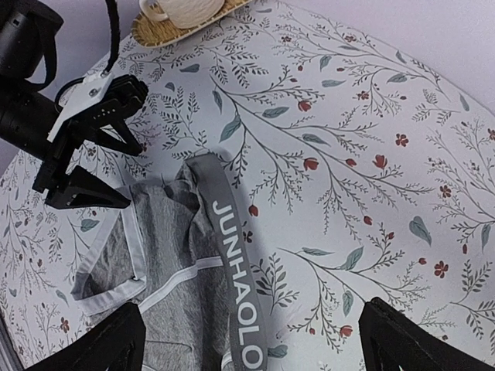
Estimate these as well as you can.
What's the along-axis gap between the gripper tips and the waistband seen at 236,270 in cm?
Estimated 11.4 cm.
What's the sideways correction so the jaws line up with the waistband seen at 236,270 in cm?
Maybe 1.2 cm to the left.
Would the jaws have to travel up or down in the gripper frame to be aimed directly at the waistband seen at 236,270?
It's down in the gripper's frame.
